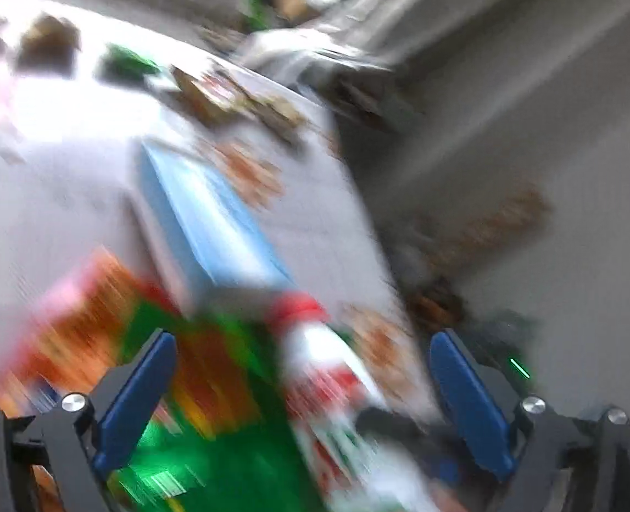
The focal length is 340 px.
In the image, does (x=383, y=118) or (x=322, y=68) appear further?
(x=383, y=118)

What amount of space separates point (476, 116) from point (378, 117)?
1.389ft

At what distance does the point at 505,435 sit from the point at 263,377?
185 mm

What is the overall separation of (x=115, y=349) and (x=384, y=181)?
1376 millimetres

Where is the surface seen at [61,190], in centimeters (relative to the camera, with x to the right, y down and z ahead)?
(-17.9, -4.4, 18.7)

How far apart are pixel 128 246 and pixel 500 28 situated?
155.6cm

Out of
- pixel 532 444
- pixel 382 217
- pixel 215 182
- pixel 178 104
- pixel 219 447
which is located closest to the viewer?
pixel 532 444

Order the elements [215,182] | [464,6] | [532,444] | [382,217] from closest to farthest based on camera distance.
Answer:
[532,444] → [215,182] → [464,6] → [382,217]

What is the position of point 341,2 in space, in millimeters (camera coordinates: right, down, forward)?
(116, -991, 1056)

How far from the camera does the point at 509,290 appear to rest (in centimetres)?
162.9

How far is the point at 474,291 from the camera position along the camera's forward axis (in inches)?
69.10

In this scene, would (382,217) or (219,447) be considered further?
(382,217)

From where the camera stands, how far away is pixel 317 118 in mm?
561

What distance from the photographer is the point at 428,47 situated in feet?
2.994

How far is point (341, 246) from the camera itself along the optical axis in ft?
1.297

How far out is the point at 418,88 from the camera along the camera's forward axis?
4.155ft

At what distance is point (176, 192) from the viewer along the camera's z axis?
199 mm

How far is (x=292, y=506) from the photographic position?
0.182 metres

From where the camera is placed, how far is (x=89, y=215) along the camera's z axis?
0.198m

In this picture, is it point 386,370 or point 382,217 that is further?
point 382,217

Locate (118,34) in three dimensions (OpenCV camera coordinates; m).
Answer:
(-0.248, -0.281, 0.308)

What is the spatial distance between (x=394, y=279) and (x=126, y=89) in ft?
4.663

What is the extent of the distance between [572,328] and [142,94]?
1986 mm
